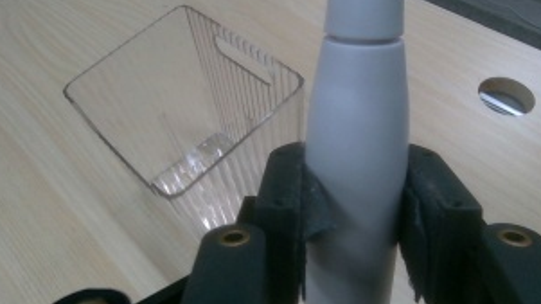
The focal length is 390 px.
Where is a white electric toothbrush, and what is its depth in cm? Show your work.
Pixel: (354, 152)
Opposite edges: (306, 147), (407, 147)
Size in pixels = 407 - 306 = 101 px
Actual size ≈ 2.2 cm
Depth = focal length × actual size / size in pixels = 390 × 2.2 / 101 = 8.5 cm
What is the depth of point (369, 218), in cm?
8.6
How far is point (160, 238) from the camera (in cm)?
27.5
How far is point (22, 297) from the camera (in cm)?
25.1
